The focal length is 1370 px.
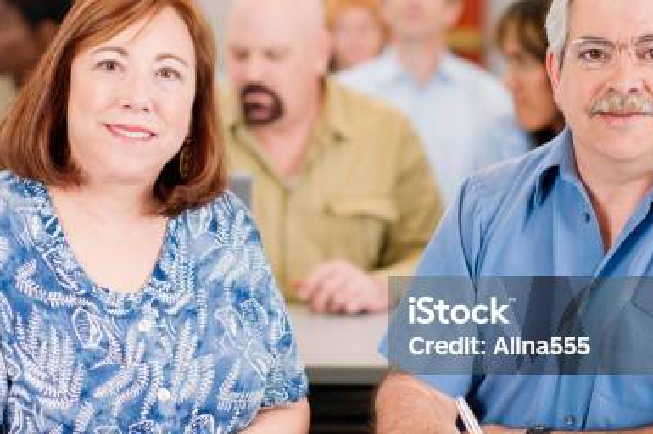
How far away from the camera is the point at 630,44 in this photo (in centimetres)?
192

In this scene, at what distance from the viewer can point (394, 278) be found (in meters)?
3.00

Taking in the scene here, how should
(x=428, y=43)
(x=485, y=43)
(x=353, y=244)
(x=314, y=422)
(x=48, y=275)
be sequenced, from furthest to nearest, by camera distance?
(x=485, y=43) → (x=428, y=43) → (x=353, y=244) → (x=314, y=422) → (x=48, y=275)

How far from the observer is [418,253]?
345 cm

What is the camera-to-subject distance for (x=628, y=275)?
195 cm

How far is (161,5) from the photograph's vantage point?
6.21 feet

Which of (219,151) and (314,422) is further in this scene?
(314,422)

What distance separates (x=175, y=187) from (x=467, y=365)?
0.50 m

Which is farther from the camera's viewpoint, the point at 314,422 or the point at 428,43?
the point at 428,43

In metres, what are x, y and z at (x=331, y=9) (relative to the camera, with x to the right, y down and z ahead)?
(0.02, -0.95, 6.24)

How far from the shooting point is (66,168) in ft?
6.29

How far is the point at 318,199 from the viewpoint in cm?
347

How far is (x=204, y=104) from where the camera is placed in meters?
2.03

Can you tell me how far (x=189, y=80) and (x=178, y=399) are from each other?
449mm

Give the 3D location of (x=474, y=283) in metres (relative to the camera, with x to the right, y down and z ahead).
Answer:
(0.22, 0.10, 2.06)

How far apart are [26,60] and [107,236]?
2741 mm

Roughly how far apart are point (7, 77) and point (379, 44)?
1.99 metres

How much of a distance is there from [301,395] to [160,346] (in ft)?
0.81

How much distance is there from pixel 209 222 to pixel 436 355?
1.27ft

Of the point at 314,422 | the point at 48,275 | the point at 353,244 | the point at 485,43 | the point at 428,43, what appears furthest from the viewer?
the point at 485,43

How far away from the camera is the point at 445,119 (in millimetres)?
5010

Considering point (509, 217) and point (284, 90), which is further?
point (284, 90)

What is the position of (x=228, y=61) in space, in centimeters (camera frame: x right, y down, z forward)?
(-27, -42, 370)
